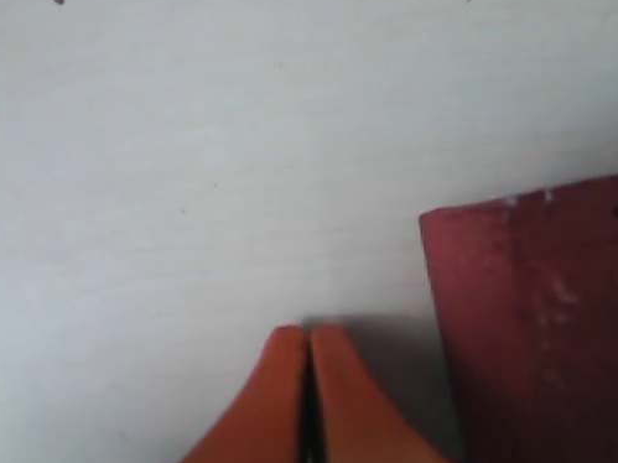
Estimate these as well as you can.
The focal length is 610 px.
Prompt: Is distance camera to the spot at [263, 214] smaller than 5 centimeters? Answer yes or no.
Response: No.

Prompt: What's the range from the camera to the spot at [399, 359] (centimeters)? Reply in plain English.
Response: I'd estimate 13.2 centimeters.

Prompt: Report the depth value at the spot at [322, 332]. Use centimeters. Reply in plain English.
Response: That's 11.2 centimeters.

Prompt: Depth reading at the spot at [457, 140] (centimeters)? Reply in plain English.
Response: It's 13.4 centimeters away.

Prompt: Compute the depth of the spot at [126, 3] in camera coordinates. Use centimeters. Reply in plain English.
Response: 13.2 centimeters, roughly.

